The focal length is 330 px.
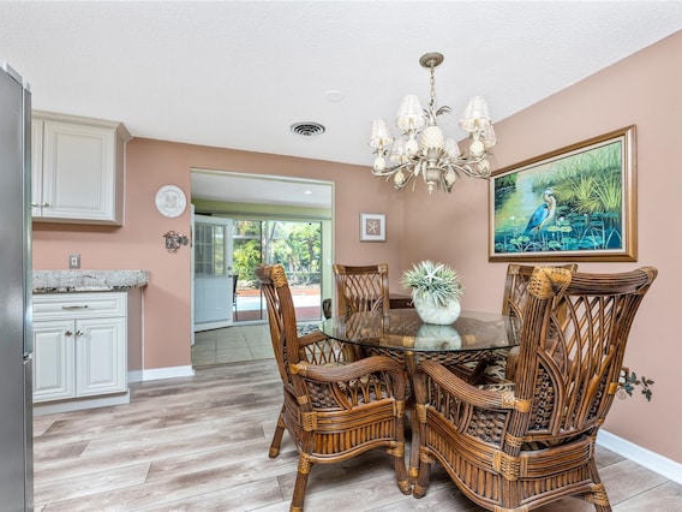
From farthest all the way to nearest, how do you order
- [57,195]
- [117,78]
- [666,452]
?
[57,195], [117,78], [666,452]

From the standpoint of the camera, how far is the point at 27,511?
104cm

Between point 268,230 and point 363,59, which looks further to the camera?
point 268,230

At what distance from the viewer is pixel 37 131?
2623 millimetres

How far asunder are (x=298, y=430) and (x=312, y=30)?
1.97m

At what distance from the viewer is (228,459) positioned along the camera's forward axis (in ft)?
6.11

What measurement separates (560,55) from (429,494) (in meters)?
2.47

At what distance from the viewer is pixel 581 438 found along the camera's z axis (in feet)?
3.78

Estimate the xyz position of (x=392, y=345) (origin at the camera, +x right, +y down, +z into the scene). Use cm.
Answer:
(22, 39, 142)

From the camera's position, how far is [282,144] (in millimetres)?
3326

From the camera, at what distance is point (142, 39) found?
177cm

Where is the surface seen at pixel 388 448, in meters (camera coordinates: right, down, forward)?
(0.23, 0.93, 1.57)

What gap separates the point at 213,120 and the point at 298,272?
4423mm

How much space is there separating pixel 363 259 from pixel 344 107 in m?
1.92

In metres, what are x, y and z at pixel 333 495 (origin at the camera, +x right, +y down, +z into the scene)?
(-0.03, 1.13, 1.55)

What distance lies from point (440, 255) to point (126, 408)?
10.2 ft

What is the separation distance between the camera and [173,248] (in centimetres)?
329

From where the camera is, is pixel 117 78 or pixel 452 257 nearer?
pixel 117 78

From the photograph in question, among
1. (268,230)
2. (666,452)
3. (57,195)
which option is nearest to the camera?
(666,452)

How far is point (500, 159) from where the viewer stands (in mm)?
2737

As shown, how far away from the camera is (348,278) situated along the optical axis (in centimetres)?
274

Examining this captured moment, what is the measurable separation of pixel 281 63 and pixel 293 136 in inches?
44.6
